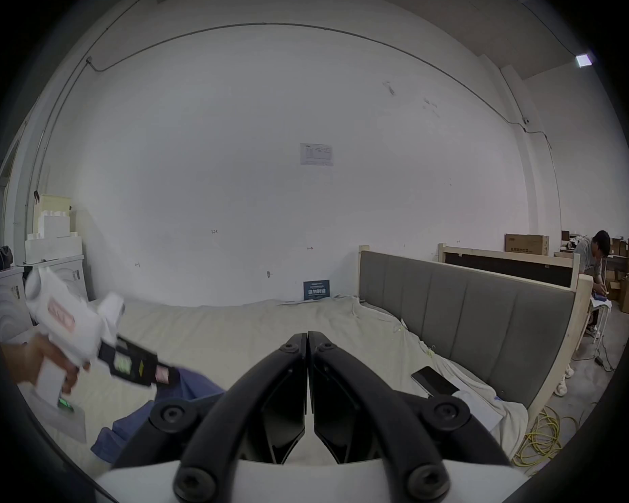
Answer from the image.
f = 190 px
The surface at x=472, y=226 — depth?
159.3 centimetres
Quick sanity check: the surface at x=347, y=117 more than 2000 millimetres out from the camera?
no
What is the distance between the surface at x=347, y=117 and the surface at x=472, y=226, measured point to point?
166.0 centimetres
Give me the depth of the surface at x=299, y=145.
118.0 centimetres
